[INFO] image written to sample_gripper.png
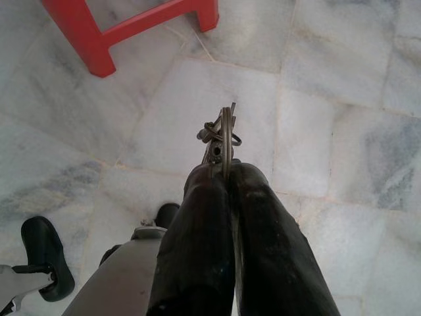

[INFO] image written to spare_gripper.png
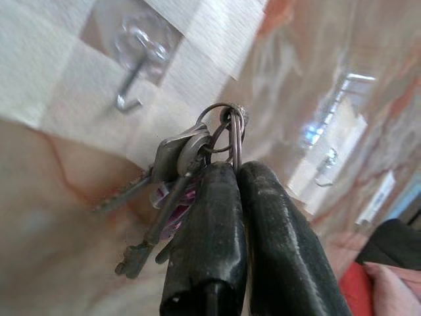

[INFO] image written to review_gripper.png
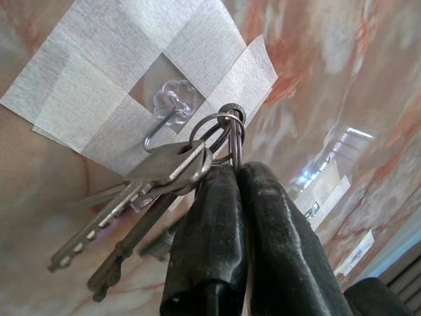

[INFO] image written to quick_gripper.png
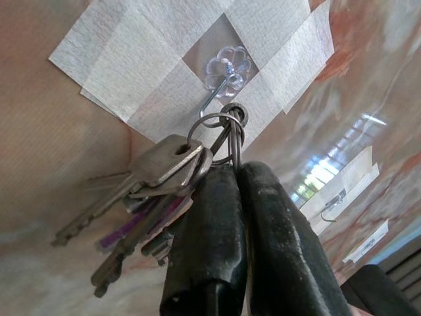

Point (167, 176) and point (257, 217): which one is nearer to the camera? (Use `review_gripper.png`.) point (257, 217)
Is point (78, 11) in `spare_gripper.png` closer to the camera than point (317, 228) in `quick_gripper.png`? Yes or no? yes
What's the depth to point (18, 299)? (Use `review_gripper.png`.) 12.7 centimeters
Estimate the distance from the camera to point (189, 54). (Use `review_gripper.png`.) 11.7 centimeters
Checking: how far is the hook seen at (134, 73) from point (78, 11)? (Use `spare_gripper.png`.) 2.6 centimeters
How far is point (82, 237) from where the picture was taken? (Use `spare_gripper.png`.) 11.6 centimeters
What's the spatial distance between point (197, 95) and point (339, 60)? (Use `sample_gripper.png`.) 38.6 centimeters
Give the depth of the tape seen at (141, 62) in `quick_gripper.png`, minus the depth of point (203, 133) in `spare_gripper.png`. -2.2 centimeters
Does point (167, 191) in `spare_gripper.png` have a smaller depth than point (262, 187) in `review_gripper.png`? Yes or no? no
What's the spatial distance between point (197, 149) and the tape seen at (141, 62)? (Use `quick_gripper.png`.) 3.8 centimeters
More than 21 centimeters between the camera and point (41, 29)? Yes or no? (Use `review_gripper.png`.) no
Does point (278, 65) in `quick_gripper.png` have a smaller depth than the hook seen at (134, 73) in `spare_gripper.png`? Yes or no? no
